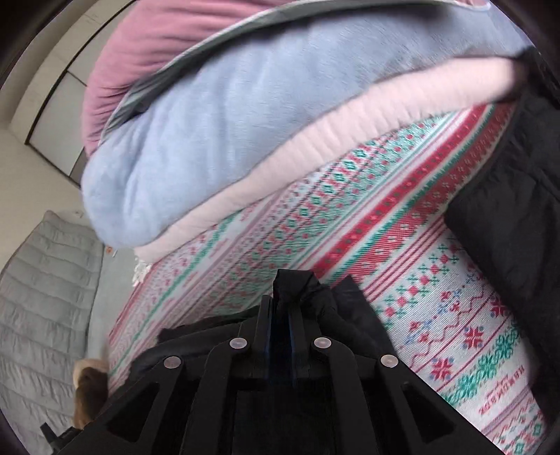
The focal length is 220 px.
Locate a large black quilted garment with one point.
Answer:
(518, 196)

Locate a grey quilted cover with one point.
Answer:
(42, 280)

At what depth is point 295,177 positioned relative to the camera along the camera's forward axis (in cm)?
21.7

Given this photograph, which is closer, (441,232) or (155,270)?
(441,232)

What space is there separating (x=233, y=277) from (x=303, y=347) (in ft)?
0.505

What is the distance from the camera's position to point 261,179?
222mm

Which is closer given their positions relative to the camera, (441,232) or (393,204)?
(441,232)

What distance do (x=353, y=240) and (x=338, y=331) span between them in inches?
2.91

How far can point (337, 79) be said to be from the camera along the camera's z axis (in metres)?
0.138

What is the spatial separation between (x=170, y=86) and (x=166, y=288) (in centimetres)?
29.3

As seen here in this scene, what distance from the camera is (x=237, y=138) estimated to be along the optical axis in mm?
189

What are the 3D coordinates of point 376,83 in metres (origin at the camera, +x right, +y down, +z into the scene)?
(0.086, -0.141, 0.137)

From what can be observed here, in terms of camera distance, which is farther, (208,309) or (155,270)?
(155,270)

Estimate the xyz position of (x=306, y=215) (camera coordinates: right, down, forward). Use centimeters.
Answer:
(2.5, -2.5, 19.7)

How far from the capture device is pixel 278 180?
222 millimetres

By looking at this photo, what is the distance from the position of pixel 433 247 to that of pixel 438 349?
68 millimetres

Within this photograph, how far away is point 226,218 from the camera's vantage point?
0.274 metres

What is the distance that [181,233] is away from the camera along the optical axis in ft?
0.966

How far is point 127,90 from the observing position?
0.166m
